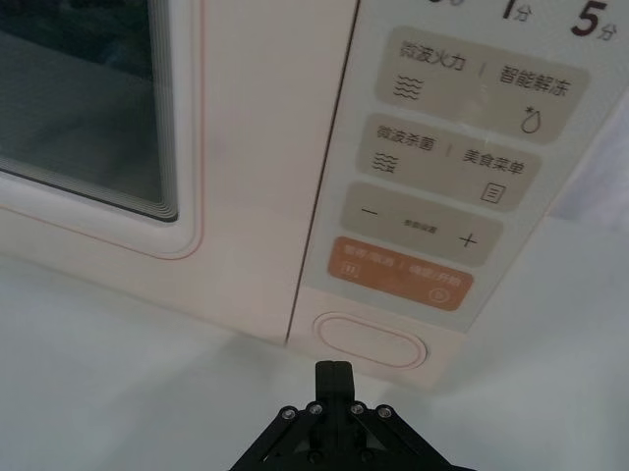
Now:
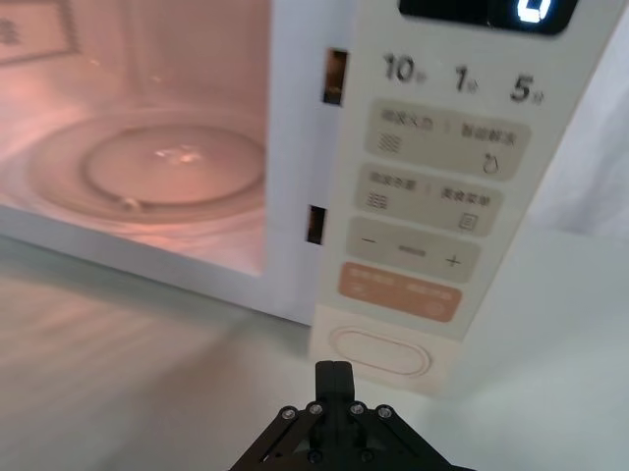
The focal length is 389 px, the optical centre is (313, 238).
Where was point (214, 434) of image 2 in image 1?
[175, 432]
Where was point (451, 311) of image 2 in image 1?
[458, 299]
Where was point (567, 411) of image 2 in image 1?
[561, 406]
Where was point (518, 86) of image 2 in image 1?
[584, 16]
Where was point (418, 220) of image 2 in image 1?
[432, 188]
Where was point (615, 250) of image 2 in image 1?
[602, 239]
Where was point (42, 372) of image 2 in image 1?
out of view
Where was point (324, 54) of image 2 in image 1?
out of view
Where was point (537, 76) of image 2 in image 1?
[613, 0]
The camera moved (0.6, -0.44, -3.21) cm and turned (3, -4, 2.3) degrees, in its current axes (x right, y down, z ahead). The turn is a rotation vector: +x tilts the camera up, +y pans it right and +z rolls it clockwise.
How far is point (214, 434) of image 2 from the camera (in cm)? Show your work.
In image 1: (175, 432)
Lens distortion: small
Corrected for the turn = (175, 432) rotated by (-3, 4, -2.3) degrees = (210, 459)
Shift in y = 459 - 434 = 25 px
Pixels from centre = 459 - 238 = 221 px
Depth = (focal length × move down - pixels from centre × move ahead) / shift = (389 × (-0.44) - 221 × (-3.21)) / 25 = (-171.16 - (-709.41)) / 25 = 538.25 / 25 = 21.5 cm
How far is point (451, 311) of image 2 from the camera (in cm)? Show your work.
In image 1: (458, 299)
Lens distortion: small
Corrected for the turn = (458, 299) rotated by (-3, 4, -2.3) degrees = (494, 316)
Shift in x = 494 - 451 = 43 px
Pixels from centre = 494 - 313 = 181 px
Depth = (focal length × move right - pixels from centre × move ahead) / shift = (389 × 0.6 - 181 × (-3.21)) / 43 = (233.4 - (-581.01)) / 43 = 814.41 / 43 = 18.9 cm
